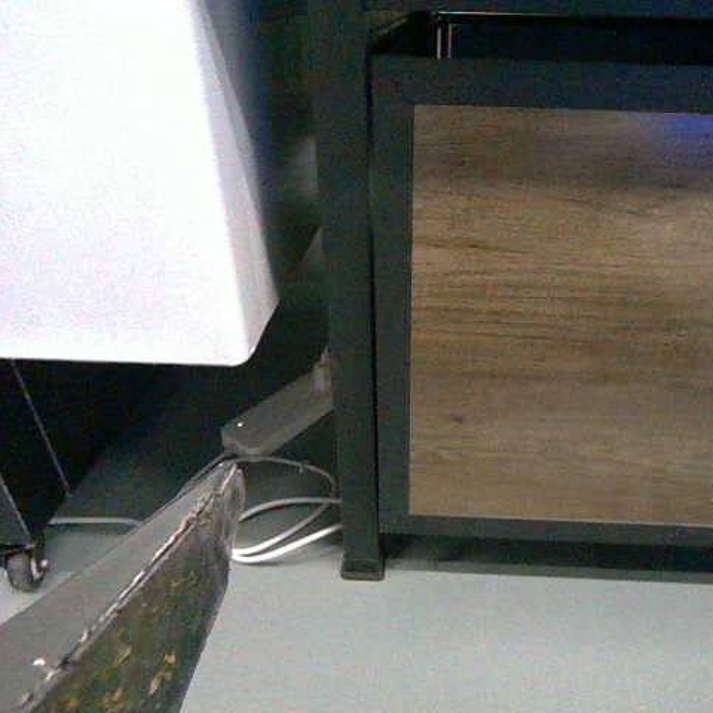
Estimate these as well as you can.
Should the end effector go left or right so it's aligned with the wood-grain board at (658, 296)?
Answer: right
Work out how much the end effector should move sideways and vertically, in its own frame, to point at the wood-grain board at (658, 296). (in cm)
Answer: right 17.2 centimetres / down 11.4 centimetres
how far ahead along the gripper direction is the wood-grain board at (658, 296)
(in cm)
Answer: 34.1 centimetres
